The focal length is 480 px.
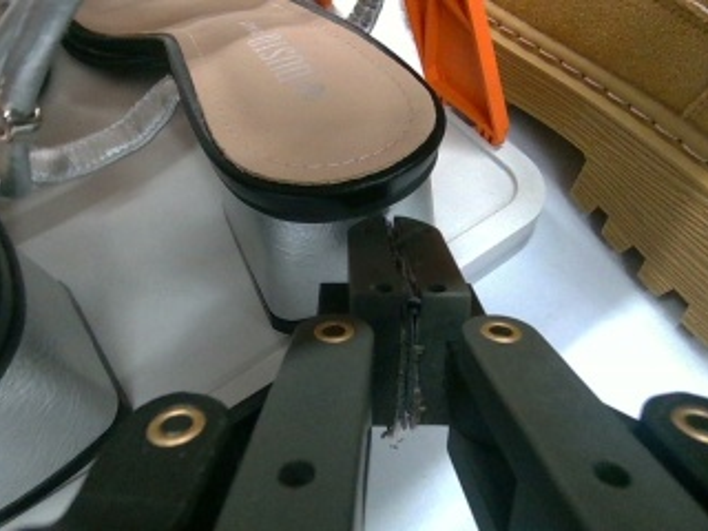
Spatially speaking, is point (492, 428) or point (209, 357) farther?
point (209, 357)

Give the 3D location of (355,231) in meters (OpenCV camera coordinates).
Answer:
(0.000, -0.007, 0.097)

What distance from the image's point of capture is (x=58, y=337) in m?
0.107

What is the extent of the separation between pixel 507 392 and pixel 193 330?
95 mm

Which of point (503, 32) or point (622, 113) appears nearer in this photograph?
point (622, 113)

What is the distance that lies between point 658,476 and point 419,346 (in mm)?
40

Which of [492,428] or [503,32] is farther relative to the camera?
[503,32]

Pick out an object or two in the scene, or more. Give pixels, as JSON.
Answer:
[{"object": "tan-insoled sandal", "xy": [317, 100]}]

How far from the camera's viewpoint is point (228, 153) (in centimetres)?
9.2

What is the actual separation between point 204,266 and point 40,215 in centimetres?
5.9

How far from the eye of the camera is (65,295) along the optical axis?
0.128m

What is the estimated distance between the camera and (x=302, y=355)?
7.0cm

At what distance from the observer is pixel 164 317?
0.135 m

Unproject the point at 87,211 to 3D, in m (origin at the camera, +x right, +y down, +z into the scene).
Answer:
(-0.086, -0.018, 0.156)

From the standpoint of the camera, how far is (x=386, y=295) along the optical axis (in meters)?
0.080

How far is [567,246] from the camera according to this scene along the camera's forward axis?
16.0 cm

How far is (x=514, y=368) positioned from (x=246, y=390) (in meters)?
0.076

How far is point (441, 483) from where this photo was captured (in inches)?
4.72
